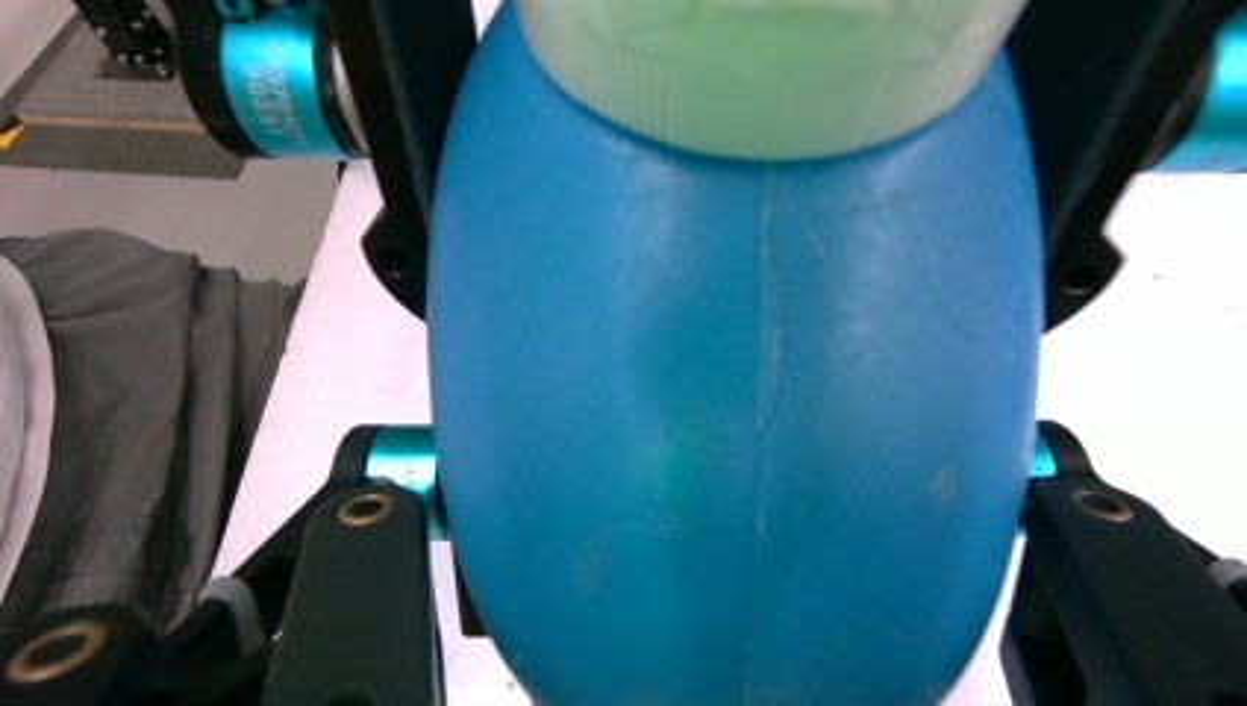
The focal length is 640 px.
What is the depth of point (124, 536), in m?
0.272
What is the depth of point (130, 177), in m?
1.062
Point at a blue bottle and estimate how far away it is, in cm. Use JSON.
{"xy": [733, 333], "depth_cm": 4.5}
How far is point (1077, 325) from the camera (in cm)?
28.9
